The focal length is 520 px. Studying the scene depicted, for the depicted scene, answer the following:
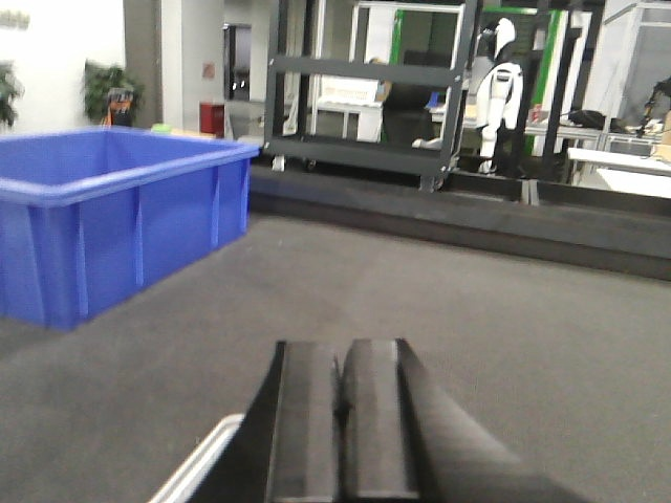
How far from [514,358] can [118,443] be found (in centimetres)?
43.3

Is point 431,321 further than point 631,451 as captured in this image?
Yes

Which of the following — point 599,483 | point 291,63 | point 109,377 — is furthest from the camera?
point 291,63

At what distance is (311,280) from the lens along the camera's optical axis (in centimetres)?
82.4

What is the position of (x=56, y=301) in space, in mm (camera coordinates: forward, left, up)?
(599, 316, -79)

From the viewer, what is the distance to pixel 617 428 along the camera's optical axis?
50.3 centimetres

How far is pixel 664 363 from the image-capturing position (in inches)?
24.52

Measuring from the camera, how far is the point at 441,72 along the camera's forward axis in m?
1.38

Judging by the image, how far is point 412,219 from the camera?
1.03 m

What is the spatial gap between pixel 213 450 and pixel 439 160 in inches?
50.46

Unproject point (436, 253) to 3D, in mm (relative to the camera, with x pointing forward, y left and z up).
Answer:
(978, -195, -39)

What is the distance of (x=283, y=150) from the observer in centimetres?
165.6

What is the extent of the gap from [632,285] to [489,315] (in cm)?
30.0

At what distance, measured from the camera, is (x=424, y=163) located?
5.186 feet

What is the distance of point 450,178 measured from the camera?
1745mm

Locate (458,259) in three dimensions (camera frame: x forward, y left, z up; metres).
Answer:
(0.951, -0.230, -0.049)

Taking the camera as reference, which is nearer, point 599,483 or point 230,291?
point 599,483

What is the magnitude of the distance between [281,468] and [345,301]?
2.248ft

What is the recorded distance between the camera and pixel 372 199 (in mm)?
1056

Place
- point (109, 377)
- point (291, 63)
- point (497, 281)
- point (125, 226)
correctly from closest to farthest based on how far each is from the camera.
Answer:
point (109, 377) < point (125, 226) < point (497, 281) < point (291, 63)

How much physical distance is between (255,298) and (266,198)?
0.44 m

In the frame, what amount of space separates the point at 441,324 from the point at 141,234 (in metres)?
0.42

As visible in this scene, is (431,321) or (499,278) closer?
(431,321)
